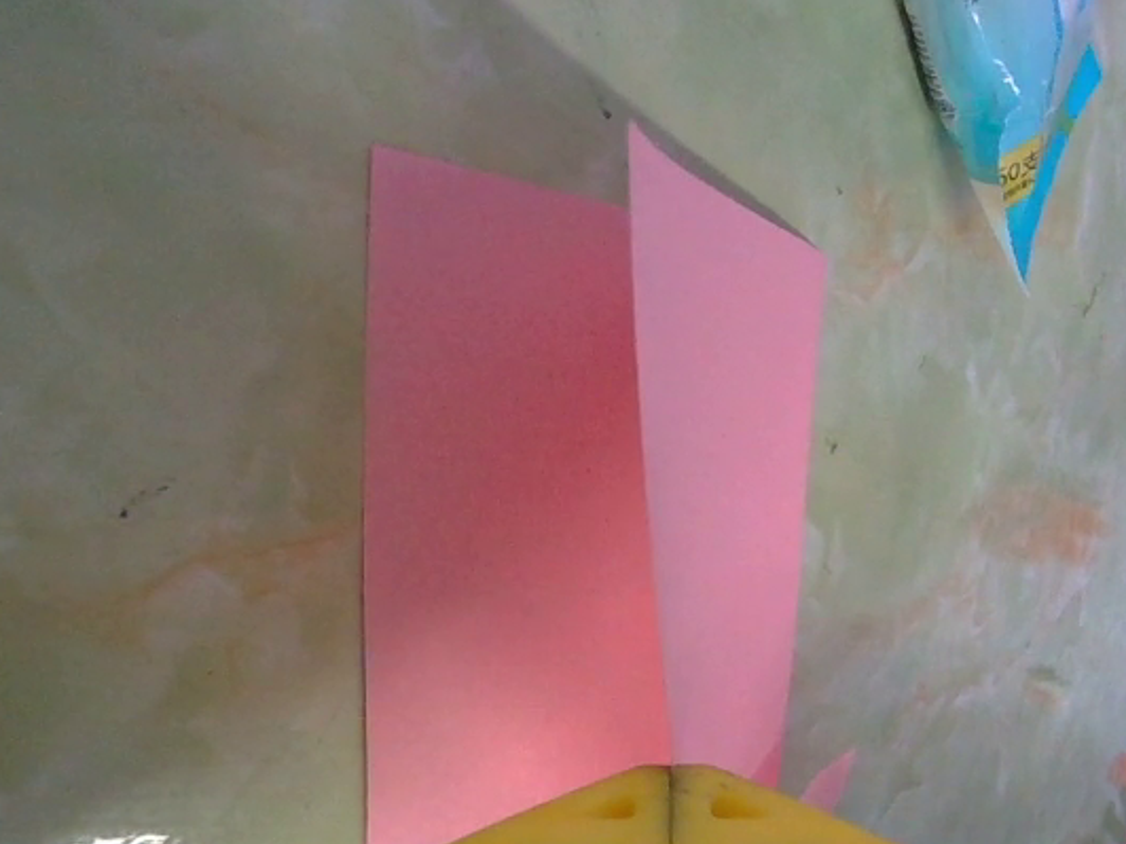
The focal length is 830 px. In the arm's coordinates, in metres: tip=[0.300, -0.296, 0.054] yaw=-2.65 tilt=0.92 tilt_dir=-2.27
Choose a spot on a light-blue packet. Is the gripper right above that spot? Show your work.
Light-blue packet: at (1008, 60)
Spot straight below the gripper: (463, 667)
Offset right in the image ≈ 0.123 m
Offset up in the image ≈ 0.103 m
Image right, in the arm's axes = (cos(yaw), sin(yaw)) = (cos(-2.65), sin(-2.65)) = (-0.882, -0.472)
Image up, in the arm's axes = (-sin(yaw), cos(yaw)) = (0.472, -0.882)
Move = offset right × image right + offset up × image up = 0.123 × (-0.882, -0.472) + 0.103 × (0.472, -0.882) = (-0.060, -0.149) m
New position = tip + move = (0.300, -0.296) + (-0.060, -0.149) = (0.240, -0.445) m
Distance to move = √((-0.060)² + (-0.149)²) = 0.161 m
Lined up (within 0.02 m)? 0.161 ≥ 0.02, so no
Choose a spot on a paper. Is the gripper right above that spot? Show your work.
Paper: at (570, 631)
Spot straight below the gripper: (463, 667)
Offset right in the image ≈ 0.021 m
Offset up in the image ≈ 0.000 m
Image right, in the arm's axes = (cos(yaw), sin(yaw)) = (cos(-2.65), sin(-2.65)) = (-0.882, -0.472)
Image up, in the arm's axes = (-sin(yaw), cos(yaw)) = (0.472, -0.882)
Move = offset right × image right + offset up × image up = 0.021 × (-0.882, -0.472) + 0.000 × (0.472, -0.882) = (-0.019, -0.010) m
New position = tip + move = (0.300, -0.296) + (-0.019, -0.010) = (0.281, -0.306) m
Distance to move = √((-0.019)² + (-0.010)²) = 0.021 m
Lined up (within 0.02 m)? 0.021 ≥ 0.02, so no
